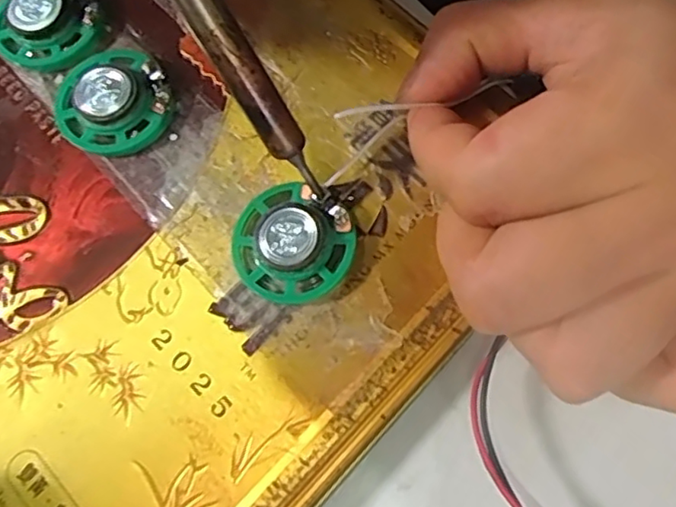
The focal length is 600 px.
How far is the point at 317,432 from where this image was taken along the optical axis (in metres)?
0.137

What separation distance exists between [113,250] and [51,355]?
0.026 metres

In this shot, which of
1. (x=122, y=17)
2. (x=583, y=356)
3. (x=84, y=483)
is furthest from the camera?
(x=122, y=17)

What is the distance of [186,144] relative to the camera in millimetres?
155

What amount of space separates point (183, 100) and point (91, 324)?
5.8 cm

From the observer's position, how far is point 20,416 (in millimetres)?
147

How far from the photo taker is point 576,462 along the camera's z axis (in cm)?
14.2

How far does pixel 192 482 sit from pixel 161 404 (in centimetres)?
1.7

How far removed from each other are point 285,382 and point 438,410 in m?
0.037

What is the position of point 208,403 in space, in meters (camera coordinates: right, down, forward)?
(-0.027, 0.031, 0.142)

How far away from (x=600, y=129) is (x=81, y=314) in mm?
120

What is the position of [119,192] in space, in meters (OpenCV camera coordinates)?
(-0.052, -0.016, 0.155)

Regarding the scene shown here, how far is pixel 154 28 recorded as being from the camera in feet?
0.539

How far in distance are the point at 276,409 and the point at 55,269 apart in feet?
0.203

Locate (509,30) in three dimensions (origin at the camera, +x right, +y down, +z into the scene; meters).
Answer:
(0.039, -0.051, 0.127)

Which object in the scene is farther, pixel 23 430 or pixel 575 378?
pixel 23 430

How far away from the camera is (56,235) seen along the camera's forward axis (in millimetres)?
155

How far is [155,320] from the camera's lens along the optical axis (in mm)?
148

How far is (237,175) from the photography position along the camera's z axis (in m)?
0.152

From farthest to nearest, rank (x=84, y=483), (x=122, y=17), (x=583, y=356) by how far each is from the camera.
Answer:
(x=122, y=17) → (x=84, y=483) → (x=583, y=356)

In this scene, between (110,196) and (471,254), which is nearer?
(471,254)

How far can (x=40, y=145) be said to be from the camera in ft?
0.528

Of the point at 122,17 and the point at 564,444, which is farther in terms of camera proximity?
the point at 122,17
